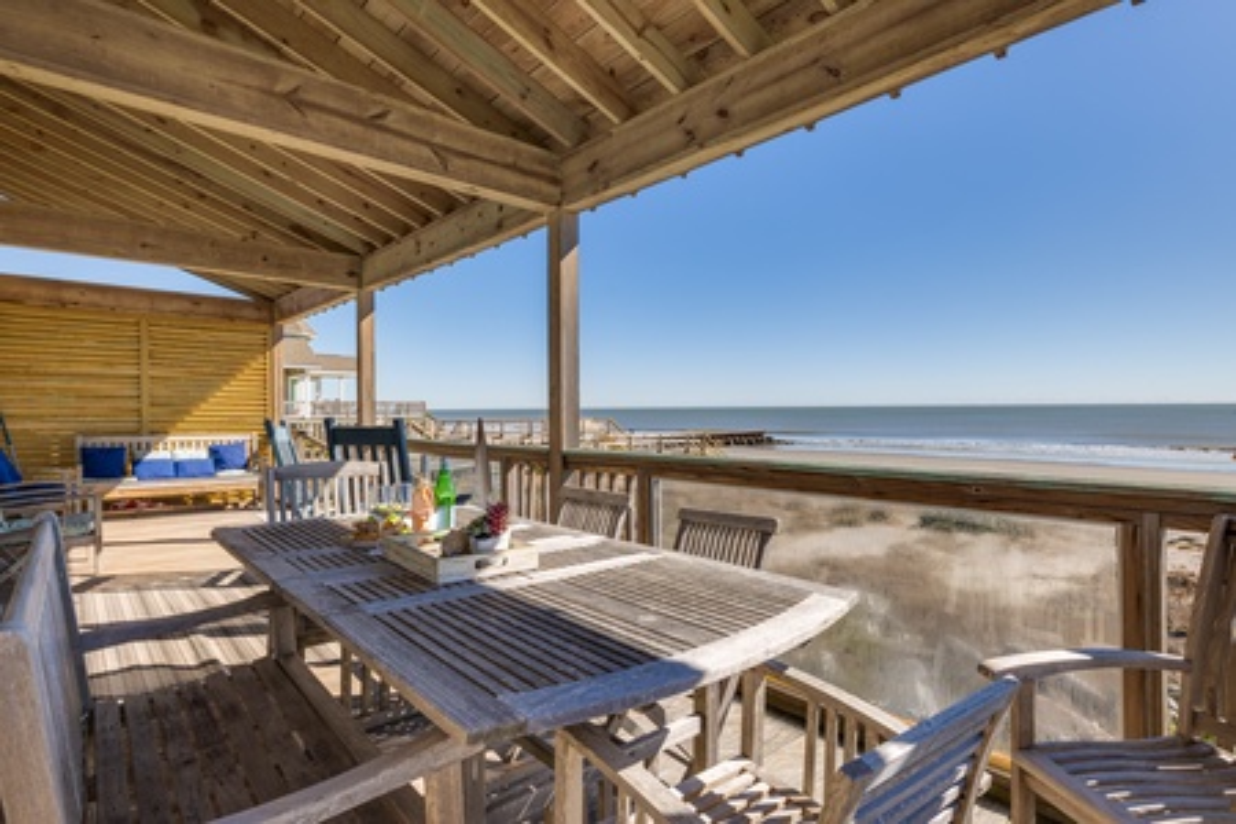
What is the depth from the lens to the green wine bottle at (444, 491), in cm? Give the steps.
Opposite edges: (444, 460), (444, 531)
Physical span across the view ≈ 22.7 cm
Apparent span = 531 − 460 = 71 px
Focal length ≈ 610 px
Distance from the camera = focal length × physical span ÷ apparent span = 610 × 22.7 ÷ 71 = 195.0 cm
